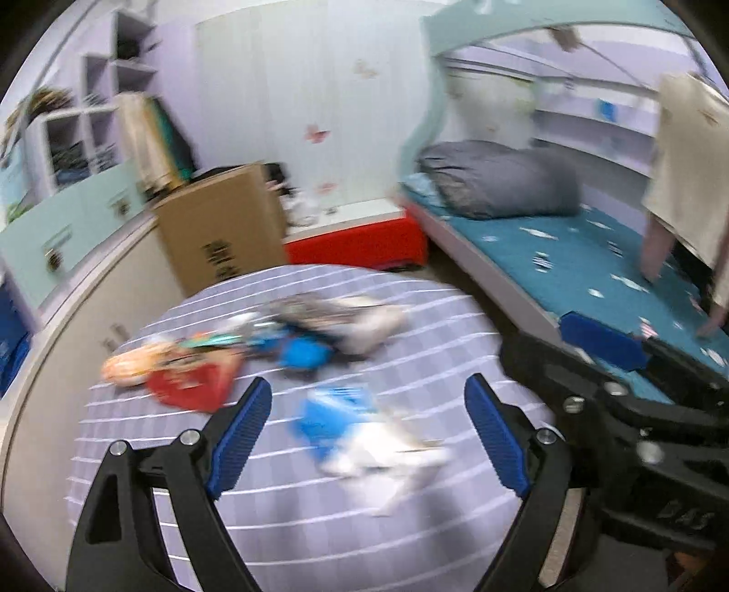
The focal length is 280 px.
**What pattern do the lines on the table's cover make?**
Checked

**how much deeper in the frame is point x=388, y=389 than point x=383, y=505
Don't use digits.**
Three inches.

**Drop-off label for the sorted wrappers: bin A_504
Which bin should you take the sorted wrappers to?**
Bin A_504

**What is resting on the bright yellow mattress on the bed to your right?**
The mattress is actually teal blue, and a dark grey pillow is resting on it.

**depth of the checked tabletop seen at x=410, y=524
Don't use digits.**
Six inches.

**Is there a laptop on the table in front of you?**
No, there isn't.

